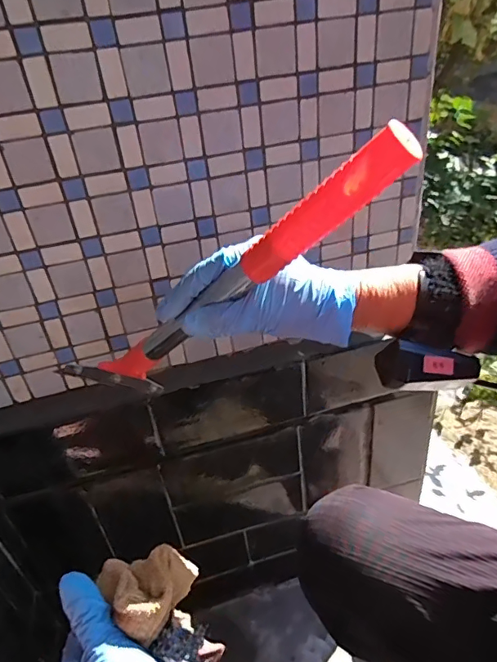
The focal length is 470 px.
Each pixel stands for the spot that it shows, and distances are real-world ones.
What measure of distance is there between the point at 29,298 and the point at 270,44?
13.84 inches

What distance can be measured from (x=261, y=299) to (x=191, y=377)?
284 mm

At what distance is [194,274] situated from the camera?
33.8 cm

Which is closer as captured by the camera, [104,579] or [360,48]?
[104,579]

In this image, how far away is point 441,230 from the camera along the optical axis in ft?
8.140

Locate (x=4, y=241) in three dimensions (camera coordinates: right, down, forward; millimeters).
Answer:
(-242, -89, 464)

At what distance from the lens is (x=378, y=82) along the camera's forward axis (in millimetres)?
484

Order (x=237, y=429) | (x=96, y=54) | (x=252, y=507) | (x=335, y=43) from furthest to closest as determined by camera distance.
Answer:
(x=252, y=507) → (x=237, y=429) → (x=335, y=43) → (x=96, y=54)

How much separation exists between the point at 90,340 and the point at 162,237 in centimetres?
15.1

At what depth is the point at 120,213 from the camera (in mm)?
480

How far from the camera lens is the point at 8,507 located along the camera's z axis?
61.5 centimetres

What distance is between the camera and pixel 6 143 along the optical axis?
1.375ft

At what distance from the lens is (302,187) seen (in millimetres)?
520

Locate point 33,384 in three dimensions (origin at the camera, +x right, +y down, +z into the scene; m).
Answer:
(-0.257, 0.064, 0.560)

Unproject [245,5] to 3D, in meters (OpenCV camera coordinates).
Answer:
(-0.003, -0.289, 0.415)

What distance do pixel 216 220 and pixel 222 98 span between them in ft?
0.394

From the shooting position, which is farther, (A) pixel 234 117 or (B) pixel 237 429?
(B) pixel 237 429

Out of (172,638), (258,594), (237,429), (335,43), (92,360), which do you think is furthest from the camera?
(258,594)

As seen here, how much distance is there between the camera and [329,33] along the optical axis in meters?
0.448

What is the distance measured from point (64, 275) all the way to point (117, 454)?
0.830 ft

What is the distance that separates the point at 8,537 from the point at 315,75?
690 mm

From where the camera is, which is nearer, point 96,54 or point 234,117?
point 96,54

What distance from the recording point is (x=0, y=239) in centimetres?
46.1
